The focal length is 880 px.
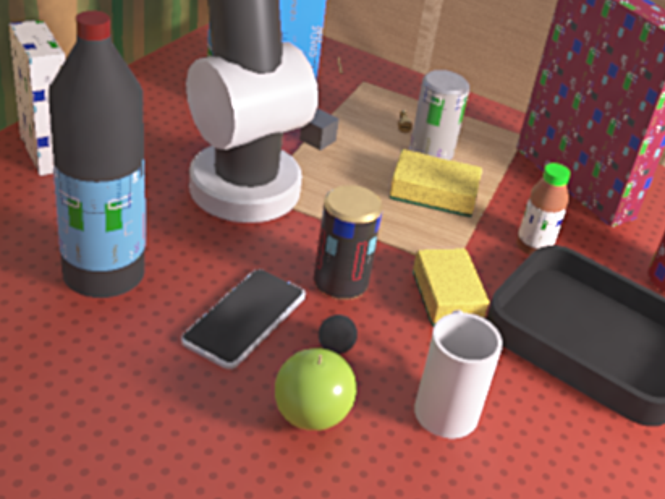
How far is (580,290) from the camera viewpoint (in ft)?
3.57

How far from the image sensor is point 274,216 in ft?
3.69

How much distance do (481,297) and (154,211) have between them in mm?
418

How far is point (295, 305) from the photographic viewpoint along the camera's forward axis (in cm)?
101.1

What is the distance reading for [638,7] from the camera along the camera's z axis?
1.08 meters

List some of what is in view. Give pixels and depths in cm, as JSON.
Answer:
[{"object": "mug", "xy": [455, 378], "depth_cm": 84.2}, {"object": "sponge", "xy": [448, 284], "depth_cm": 101.9}, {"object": "box", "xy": [33, 85], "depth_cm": 106.8}]

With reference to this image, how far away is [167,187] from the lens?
116.2cm

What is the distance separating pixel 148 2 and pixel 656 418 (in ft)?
3.36

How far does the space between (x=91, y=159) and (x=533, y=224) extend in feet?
1.78

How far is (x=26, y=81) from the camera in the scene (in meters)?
1.09

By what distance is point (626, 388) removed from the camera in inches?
36.24

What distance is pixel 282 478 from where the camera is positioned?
840mm

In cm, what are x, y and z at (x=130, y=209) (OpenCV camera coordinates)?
(-20.7, -4.2, 93.9)

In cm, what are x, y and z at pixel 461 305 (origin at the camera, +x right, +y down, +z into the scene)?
(14.7, 6.3, 99.8)
